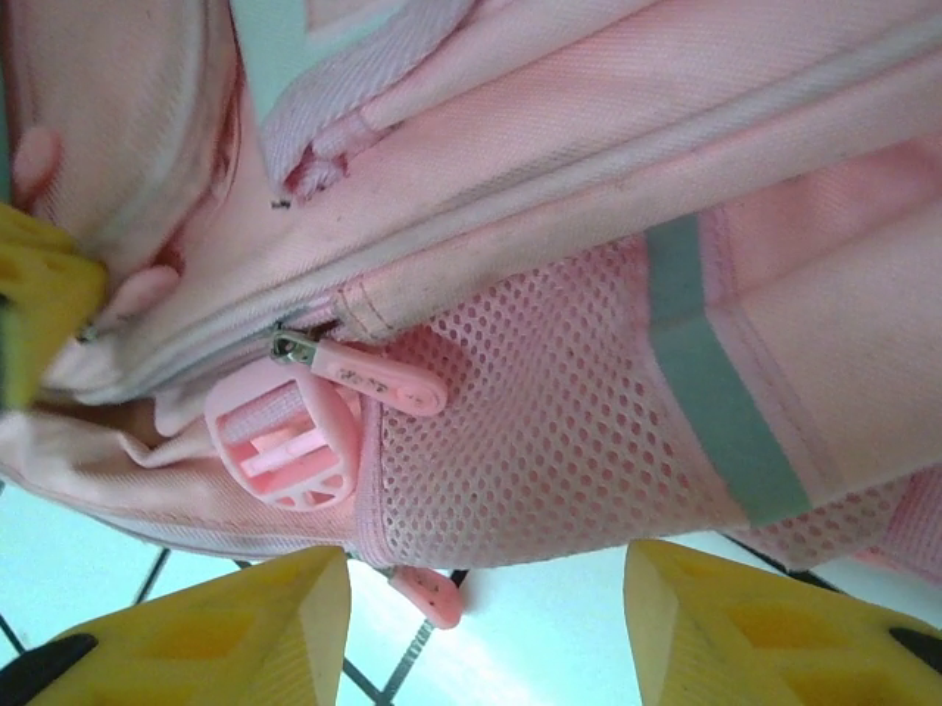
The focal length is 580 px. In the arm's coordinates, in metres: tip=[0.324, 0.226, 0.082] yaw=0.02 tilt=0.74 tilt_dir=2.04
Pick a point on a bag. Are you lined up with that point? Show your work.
Bag: pixel (351, 330)
Spot straight below the gripper: (523, 556)
Gap right in the image ≈ -0.033 m
Gap up in the image ≈ 0.046 m
Image right, in the arm's axes = (cos(yaw), sin(yaw)) = (cos(0.02), sin(0.02)) = (1.000, 0.020)
Image up, in the arm's axes = (-sin(yaw), cos(yaw)) = (-0.020, 1.000)
Move = gap right × image right + gap up × image up = -0.033 × (1.000, 0.020) + 0.046 × (-0.020, 1.000) = (-0.034, 0.045) m
Goal = tip + move = (0.324, 0.226) + (-0.034, 0.045) = (0.290, 0.271) m
Length of the move = √((-0.034)² + 0.045²) = 0.056 m
Lined up (within 0.02 m)? 0.056 ≥ 0.02, so no
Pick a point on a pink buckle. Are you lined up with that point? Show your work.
Pink buckle: pixel (283, 425)
Spot straight below the gripper: (523, 556)
Gap right in the image ≈ -0.057 m
Gap up in the image ≈ 0.027 m
Image right, in the arm's axes = (cos(yaw), sin(yaw)) = (cos(0.02), sin(0.02)) = (1.000, 0.020)
Image up, in the arm's axes = (-sin(yaw), cos(yaw)) = (-0.020, 1.000)
Move = gap right × image right + gap up × image up = -0.057 × (1.000, 0.020) + 0.027 × (-0.020, 1.000) = (-0.058, 0.026) m
Goal = tip + move = (0.324, 0.226) + (-0.058, 0.026) = (0.266, 0.252) m
Length of the move = √((-0.058)² + 0.026²) = 0.064 m
Lined up (within 0.02 m)? 0.064 ≥ 0.02, so no
